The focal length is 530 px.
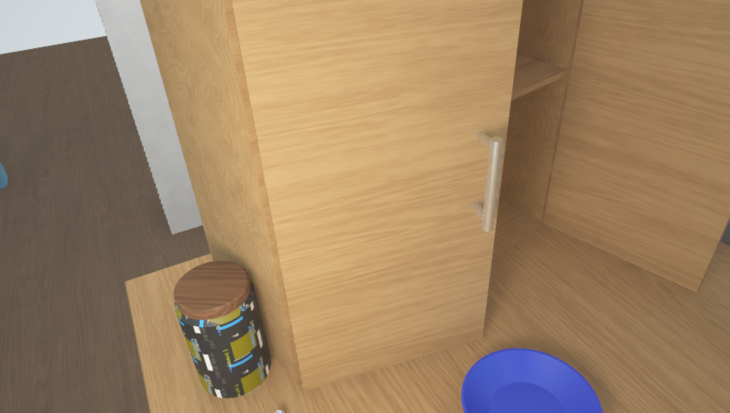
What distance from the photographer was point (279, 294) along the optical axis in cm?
55.2

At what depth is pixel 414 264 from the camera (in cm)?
56.8

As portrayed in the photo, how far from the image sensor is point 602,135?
28.58 inches

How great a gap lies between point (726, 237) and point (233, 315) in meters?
0.772

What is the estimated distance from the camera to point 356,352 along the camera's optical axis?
0.617m

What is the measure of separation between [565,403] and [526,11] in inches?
20.05

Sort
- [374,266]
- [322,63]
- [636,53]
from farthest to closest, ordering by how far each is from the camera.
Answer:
1. [636,53]
2. [374,266]
3. [322,63]

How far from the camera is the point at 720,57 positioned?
585 millimetres

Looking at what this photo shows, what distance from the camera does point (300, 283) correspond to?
53.3cm

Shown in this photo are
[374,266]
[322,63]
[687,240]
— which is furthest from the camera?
[687,240]

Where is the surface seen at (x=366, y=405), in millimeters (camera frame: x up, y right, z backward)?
(-229, 1, -610)

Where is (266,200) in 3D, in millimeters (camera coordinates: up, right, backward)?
(6, -90, -484)

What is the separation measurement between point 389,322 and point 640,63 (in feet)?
1.438

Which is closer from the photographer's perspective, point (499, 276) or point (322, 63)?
point (322, 63)

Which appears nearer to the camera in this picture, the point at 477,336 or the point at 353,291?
the point at 353,291

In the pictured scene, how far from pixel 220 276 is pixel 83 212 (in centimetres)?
198.8

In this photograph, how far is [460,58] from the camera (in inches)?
17.73

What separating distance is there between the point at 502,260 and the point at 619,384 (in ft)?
0.789

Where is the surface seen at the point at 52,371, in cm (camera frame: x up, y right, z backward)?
(-49.3, -93.3, -158.5)

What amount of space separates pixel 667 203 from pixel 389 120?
45.4 centimetres

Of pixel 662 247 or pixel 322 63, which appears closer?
pixel 322 63

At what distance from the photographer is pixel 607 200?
76.4cm

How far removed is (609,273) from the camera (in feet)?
2.522
